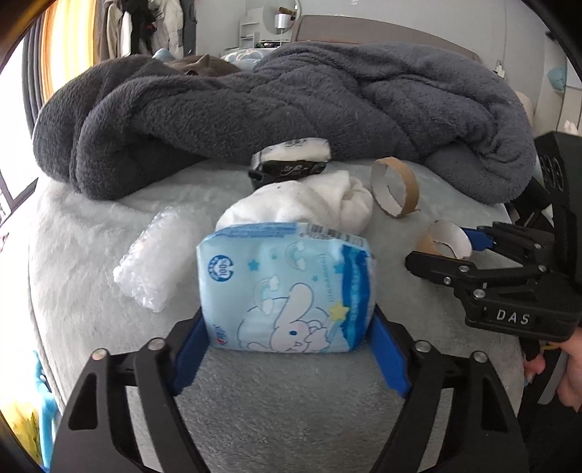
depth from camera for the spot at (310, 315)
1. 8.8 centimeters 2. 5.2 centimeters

1

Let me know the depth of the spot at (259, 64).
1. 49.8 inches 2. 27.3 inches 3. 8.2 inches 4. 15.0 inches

4

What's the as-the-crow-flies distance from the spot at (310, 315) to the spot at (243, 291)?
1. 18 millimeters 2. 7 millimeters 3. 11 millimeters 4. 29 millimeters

4

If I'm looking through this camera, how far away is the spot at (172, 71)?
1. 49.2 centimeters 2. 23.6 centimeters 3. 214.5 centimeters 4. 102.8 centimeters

2

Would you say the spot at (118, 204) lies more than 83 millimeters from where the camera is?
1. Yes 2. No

1

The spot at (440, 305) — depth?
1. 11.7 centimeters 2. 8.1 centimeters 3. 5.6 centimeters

1

